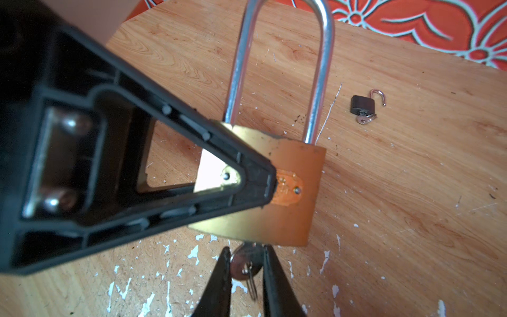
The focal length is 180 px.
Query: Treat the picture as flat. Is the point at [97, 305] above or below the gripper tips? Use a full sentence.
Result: The point at [97, 305] appears below the gripper tips in the picture.
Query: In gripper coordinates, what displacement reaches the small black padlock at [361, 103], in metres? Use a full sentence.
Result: It's 0.178 metres to the right, 0.028 metres up and 0.209 metres forward in the gripper's frame.
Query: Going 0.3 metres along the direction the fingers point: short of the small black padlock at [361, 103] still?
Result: No
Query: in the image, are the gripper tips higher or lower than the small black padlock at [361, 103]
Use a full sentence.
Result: The gripper tips are lower in the image.
